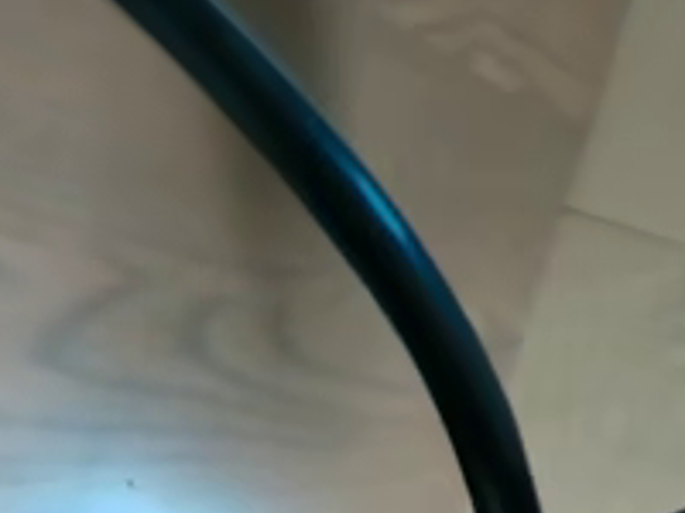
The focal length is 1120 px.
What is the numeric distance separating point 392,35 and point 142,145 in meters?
0.21

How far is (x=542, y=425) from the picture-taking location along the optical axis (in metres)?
0.99

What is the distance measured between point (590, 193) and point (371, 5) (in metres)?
0.41

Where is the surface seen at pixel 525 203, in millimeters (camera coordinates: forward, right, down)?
(929, 156, -45)

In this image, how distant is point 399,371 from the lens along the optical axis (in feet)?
2.71

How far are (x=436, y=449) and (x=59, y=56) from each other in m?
0.56

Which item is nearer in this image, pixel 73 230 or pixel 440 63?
pixel 73 230

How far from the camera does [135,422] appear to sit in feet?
1.94

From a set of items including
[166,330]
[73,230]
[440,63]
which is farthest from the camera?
[440,63]

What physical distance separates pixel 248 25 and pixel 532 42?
34.8 cm

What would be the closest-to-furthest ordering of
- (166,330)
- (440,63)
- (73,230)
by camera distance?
(73,230) < (166,330) < (440,63)

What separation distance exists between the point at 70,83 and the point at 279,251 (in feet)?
0.64

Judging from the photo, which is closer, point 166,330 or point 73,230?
point 73,230

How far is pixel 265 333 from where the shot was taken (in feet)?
2.19

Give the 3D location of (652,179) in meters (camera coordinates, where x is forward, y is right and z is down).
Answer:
(0.964, 0.277, -0.069)

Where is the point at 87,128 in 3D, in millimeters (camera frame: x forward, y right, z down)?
(499, -106, -56)

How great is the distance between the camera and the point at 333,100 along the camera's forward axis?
0.65m

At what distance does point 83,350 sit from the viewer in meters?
0.54

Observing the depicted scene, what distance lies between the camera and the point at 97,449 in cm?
57.3

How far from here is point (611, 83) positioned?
99.3cm

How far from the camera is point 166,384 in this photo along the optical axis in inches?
23.66

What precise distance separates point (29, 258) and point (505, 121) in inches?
17.61
